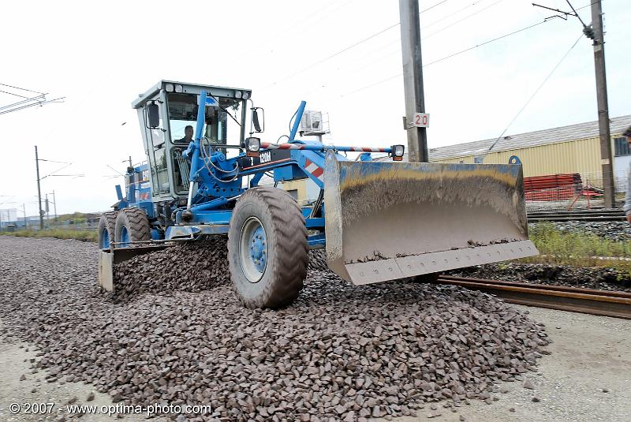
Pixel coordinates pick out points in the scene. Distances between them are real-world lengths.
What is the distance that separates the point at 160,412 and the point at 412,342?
1.76m

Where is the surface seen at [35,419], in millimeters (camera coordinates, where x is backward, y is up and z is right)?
(-3070, -1363, -1830)

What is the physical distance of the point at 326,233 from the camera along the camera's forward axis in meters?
3.96

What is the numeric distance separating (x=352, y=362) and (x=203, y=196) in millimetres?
4288

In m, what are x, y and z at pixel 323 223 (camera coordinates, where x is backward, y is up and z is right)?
(-4.80, -0.13, 0.08)

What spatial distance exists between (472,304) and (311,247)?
5.15 feet

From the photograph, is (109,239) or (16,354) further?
(109,239)

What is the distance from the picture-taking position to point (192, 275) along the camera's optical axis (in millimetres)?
5855

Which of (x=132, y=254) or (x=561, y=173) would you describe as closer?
(x=132, y=254)

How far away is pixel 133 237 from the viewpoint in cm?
767

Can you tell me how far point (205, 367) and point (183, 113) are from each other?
206 inches

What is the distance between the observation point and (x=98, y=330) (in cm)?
427

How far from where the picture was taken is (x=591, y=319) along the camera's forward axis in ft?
14.5

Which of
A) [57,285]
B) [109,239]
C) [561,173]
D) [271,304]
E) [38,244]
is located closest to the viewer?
[271,304]

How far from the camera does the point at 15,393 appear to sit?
11.4 feet

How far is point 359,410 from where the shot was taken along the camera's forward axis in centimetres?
283

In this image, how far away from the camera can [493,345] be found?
3559 millimetres

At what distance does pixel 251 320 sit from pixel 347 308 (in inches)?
32.2

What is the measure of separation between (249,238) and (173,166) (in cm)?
321

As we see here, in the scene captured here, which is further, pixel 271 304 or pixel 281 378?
pixel 271 304

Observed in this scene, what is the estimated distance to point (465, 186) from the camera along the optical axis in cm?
492

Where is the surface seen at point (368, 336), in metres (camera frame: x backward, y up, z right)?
(-3.39, -0.91, 0.39)

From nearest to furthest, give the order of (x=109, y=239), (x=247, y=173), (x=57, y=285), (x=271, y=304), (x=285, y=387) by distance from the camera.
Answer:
(x=285, y=387)
(x=271, y=304)
(x=247, y=173)
(x=57, y=285)
(x=109, y=239)
